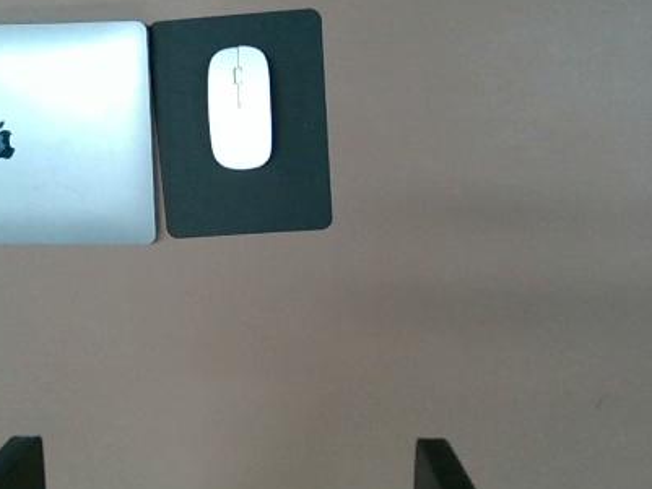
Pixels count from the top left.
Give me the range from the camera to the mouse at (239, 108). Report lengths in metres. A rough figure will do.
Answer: 0.59 metres.
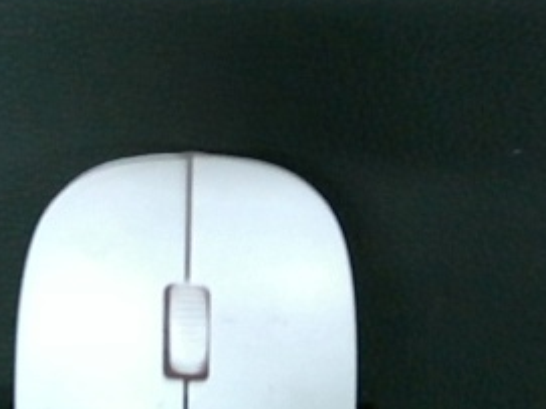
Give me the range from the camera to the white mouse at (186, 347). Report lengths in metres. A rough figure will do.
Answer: 0.13 metres.
